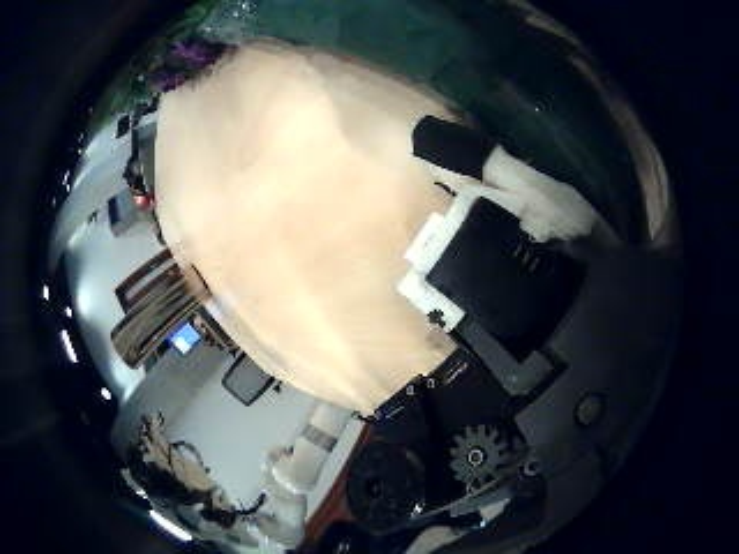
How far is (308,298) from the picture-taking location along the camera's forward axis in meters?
0.140

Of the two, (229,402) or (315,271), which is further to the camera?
(229,402)

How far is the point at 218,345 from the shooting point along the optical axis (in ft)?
3.503

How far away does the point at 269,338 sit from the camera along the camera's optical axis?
26.4cm

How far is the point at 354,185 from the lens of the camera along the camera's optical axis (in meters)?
0.074

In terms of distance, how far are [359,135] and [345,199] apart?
0.030 meters

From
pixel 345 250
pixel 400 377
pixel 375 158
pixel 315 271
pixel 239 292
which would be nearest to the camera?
pixel 375 158

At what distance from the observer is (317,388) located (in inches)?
13.03

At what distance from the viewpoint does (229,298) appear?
0.260m

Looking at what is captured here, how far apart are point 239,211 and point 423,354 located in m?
0.183

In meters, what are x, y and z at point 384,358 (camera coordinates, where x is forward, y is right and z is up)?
(0.142, 0.018, -0.075)

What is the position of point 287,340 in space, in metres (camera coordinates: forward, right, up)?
(0.224, -0.107, -0.095)

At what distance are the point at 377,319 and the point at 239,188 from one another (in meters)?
0.142

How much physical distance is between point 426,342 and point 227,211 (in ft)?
0.642

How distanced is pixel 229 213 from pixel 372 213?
13.6cm

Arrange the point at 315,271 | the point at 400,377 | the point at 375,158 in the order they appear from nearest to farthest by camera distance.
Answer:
1. the point at 375,158
2. the point at 315,271
3. the point at 400,377

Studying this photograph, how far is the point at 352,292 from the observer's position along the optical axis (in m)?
0.113

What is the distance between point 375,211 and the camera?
0.254ft

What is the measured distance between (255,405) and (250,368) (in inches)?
20.22

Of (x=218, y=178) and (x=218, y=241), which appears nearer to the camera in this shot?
(x=218, y=178)

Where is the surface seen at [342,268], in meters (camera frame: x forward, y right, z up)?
(0.105, -0.013, 0.002)

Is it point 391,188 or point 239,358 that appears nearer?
point 391,188

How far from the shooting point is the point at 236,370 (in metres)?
1.435
